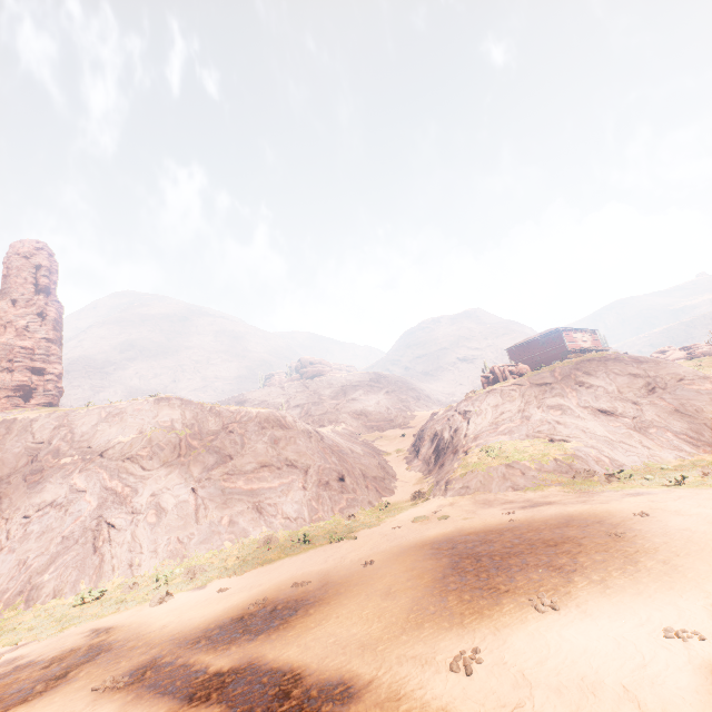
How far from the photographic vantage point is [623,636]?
6219 millimetres

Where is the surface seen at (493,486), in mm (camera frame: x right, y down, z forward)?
(8183, 7786, 21203)

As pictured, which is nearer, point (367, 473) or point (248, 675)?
point (248, 675)

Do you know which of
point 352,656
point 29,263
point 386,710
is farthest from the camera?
point 29,263

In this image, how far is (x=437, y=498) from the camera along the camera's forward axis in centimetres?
2309

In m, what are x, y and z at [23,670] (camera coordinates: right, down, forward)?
(-9.52, 9.01, 10.20)

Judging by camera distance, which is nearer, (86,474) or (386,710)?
(386,710)

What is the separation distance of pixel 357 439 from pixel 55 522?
31.3 m

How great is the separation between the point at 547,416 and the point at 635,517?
15.1 metres

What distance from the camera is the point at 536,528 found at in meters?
13.6

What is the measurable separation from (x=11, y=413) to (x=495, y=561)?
4721 cm

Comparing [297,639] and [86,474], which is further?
[86,474]

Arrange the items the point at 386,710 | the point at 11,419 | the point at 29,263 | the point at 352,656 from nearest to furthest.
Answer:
the point at 386,710, the point at 352,656, the point at 11,419, the point at 29,263

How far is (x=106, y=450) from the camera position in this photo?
26.8 m

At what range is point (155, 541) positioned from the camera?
2005cm

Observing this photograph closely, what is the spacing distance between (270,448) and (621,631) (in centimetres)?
2432

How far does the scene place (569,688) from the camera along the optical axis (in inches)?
211

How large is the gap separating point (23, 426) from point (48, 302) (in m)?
28.1

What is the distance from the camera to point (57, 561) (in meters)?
18.9

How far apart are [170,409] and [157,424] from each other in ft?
6.07

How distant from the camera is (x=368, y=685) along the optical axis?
6.40 metres

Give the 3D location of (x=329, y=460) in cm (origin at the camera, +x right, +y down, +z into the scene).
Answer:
(-215, 857, 2934)

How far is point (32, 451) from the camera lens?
2936 centimetres
